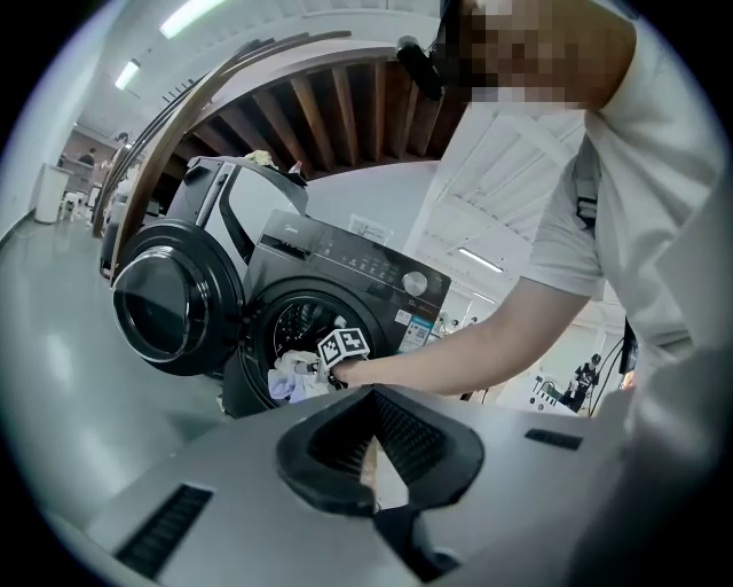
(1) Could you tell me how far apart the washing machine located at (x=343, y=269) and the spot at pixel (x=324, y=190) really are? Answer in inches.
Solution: 73
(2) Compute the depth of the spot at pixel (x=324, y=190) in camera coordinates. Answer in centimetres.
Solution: 183
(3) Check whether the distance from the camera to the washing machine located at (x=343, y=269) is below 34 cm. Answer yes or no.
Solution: no
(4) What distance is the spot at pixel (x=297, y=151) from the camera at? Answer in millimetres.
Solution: 1346
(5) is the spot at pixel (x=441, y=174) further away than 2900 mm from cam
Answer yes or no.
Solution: no
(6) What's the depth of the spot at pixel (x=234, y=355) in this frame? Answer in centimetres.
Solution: 50
